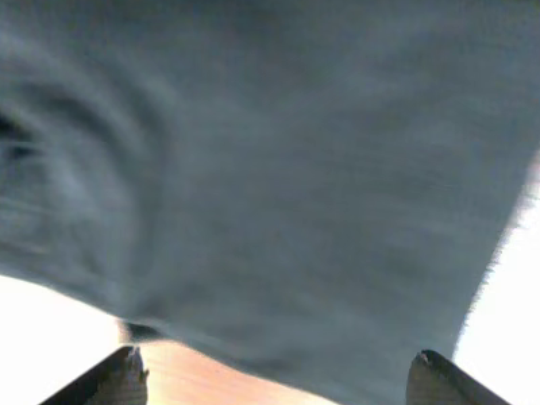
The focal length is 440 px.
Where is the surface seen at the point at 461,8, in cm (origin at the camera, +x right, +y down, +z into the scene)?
(6.2, -6.3, 14.2)

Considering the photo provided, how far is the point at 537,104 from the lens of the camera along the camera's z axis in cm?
15.2

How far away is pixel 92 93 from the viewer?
179 mm

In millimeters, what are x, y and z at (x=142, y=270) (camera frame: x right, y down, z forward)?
(-61, 33, 211)

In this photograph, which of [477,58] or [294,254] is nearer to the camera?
[477,58]

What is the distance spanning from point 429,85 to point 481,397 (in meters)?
0.12

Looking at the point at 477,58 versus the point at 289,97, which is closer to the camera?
the point at 477,58

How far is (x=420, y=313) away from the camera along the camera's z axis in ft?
0.64

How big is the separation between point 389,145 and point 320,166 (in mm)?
28

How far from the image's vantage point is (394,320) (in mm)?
199

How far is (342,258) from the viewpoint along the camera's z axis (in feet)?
0.63

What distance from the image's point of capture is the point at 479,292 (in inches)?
7.50

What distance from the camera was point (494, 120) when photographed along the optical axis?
0.513 feet

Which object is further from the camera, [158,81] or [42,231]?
[42,231]

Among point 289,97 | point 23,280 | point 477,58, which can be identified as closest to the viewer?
point 477,58

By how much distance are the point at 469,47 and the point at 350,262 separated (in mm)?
96

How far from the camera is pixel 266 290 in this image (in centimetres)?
20.5

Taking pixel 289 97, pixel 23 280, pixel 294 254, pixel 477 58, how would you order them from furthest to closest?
pixel 23 280, pixel 294 254, pixel 289 97, pixel 477 58

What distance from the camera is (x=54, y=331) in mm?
259

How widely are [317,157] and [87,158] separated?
0.10 meters

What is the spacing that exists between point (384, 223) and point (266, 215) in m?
0.05

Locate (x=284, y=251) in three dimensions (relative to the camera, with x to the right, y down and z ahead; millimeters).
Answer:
(7, 22, 197)

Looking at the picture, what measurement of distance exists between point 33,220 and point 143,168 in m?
0.06
